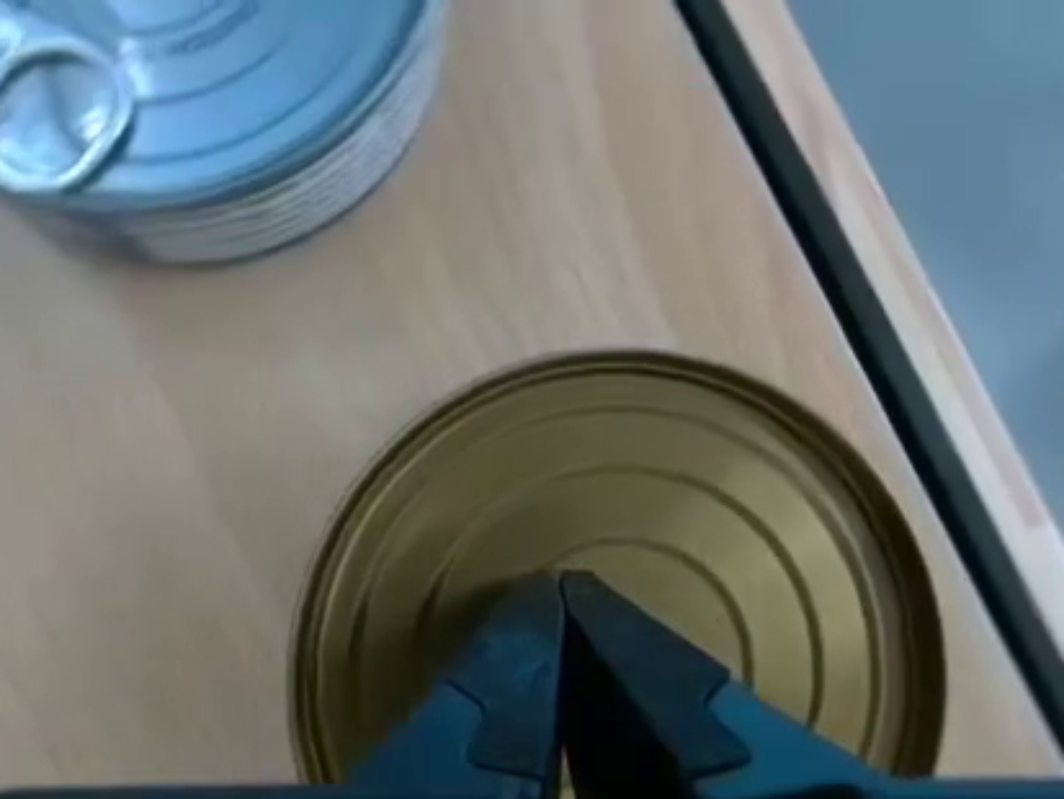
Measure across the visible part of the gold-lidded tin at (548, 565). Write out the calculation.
True size ≈ 9.5 cm
Edge pixels: (316, 568), (924, 562)
Apparent size = √((924 - 316)² + (568 - 562)²) = 608 px
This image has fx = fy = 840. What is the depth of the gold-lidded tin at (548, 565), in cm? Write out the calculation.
Depth = focal length × true size / apparent size = 840 × 9.5 / 608 = 13.1 cm
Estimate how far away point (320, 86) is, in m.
0.106
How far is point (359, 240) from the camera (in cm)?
13.6
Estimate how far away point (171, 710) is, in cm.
13.3
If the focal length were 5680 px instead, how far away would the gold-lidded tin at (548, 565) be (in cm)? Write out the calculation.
Depth = focal length × true size / apparent size = 5680 × 9.5 / 608 = 88.8 cm
